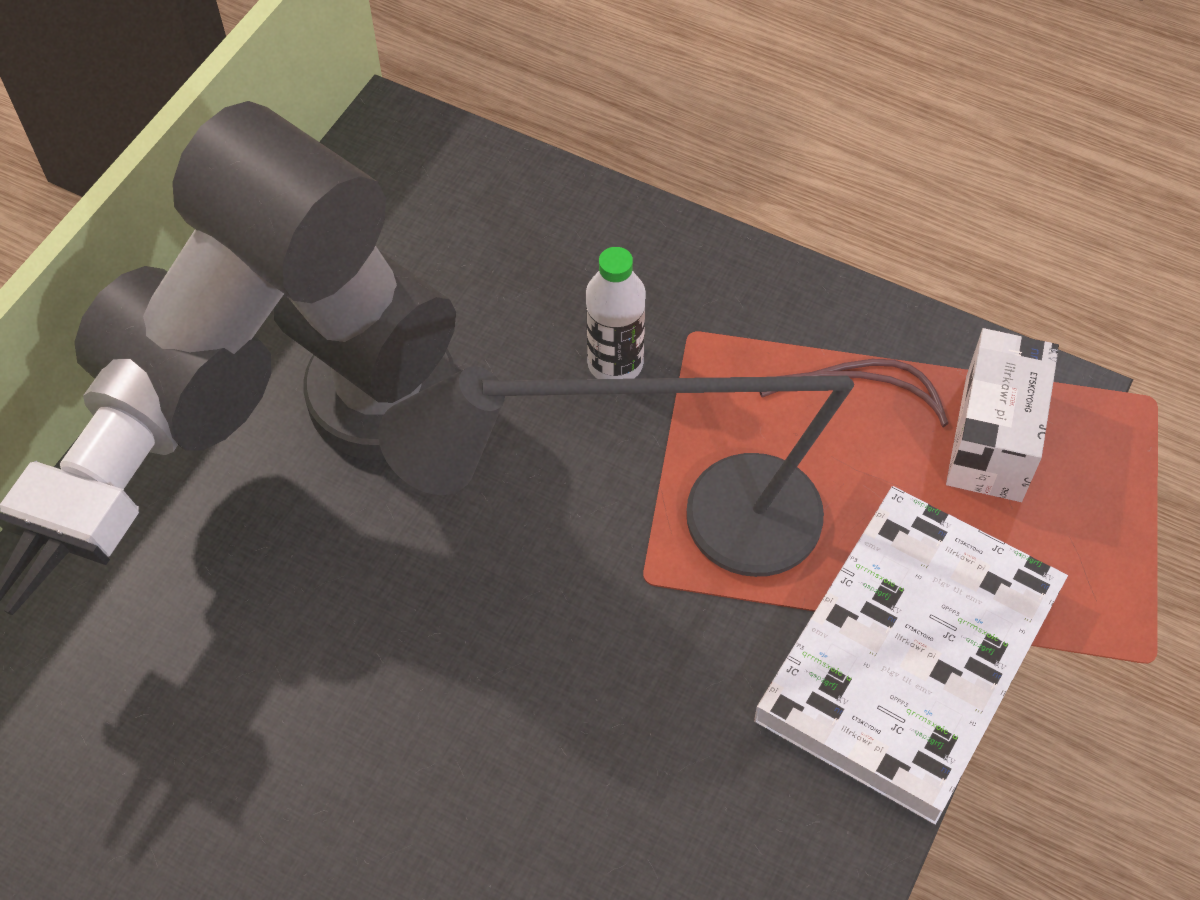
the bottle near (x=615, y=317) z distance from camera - 5 feet
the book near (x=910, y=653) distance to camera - 4 feet
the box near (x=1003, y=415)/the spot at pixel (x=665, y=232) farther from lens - the spot at pixel (x=665, y=232)
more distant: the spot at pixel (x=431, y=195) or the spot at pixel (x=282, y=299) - the spot at pixel (x=431, y=195)
